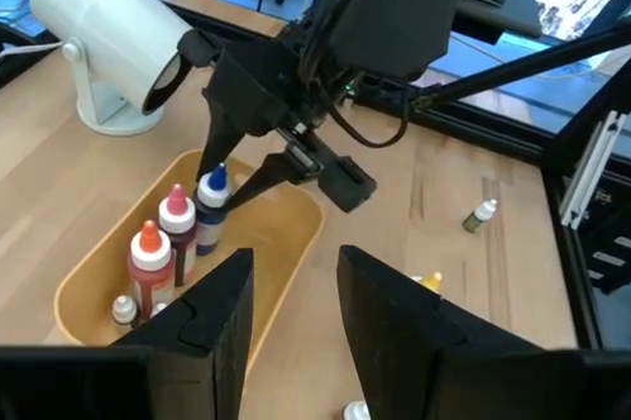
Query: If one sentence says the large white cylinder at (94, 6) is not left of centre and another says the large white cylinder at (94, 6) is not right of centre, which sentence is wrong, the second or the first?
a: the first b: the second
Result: a
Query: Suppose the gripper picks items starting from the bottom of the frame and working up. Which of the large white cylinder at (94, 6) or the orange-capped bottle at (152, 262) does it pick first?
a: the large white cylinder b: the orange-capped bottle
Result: b
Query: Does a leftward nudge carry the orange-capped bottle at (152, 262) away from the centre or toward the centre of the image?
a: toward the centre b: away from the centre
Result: b
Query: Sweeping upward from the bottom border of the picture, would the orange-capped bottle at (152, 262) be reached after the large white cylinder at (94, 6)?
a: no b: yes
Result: a
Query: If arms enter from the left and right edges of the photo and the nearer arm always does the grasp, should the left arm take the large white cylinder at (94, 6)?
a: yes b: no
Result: a
